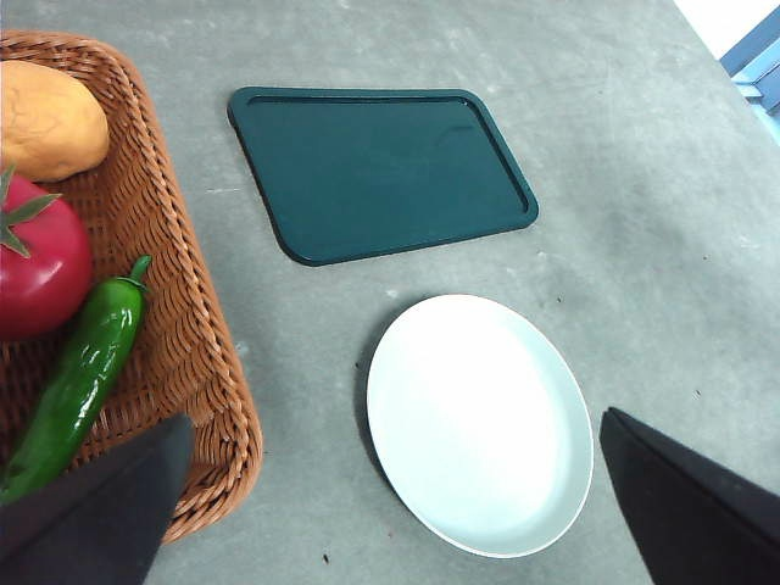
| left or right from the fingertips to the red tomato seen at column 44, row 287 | left |
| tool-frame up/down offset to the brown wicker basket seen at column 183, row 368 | down 7.3 cm |
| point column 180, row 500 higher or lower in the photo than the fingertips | lower |
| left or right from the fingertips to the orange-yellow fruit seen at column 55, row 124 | left |
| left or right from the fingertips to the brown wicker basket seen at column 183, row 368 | left |
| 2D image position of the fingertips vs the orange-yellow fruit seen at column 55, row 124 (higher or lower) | lower |
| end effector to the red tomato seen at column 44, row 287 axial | 14.1 cm |
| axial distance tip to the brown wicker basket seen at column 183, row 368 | 16.3 cm |
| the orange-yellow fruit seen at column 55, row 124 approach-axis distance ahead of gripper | 20.8 cm |
